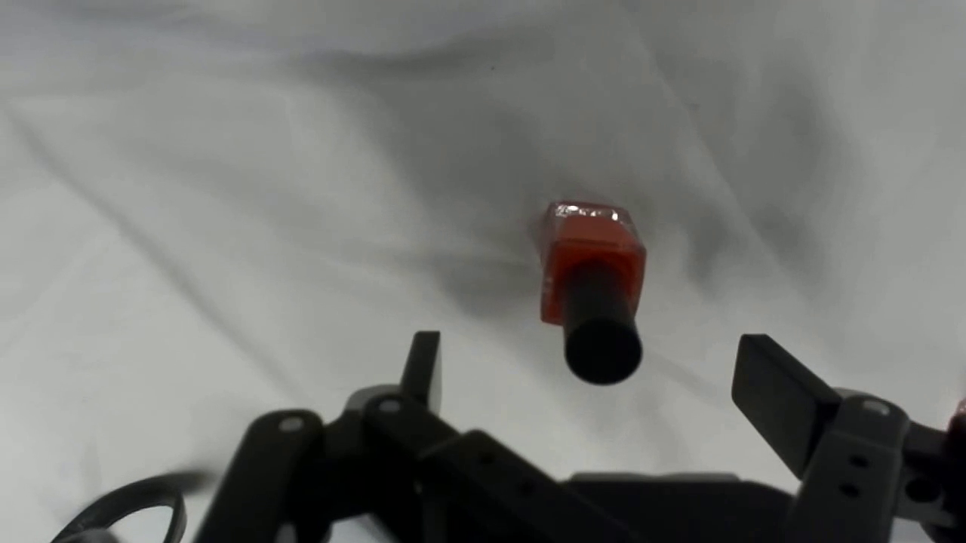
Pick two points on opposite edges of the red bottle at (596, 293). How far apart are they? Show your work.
Real span ≈ 2.7 cm
Edge pixels: (542, 291), (639, 295)
Apparent span = sqrt((639 - 542)^2 + (295 - 291)^2) = 97 px
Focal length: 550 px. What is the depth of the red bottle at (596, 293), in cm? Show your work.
Depth = focal length * real span / apparent span = 550 * 2.7 / 97 = 15.3 cm
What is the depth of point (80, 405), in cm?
25.0
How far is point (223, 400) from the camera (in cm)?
24.1
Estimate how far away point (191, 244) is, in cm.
21.3
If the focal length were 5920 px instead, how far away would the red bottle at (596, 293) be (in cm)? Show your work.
Depth = focal length * real span / apparent span = 5920 * 2.7 / 97 = 164.8 cm
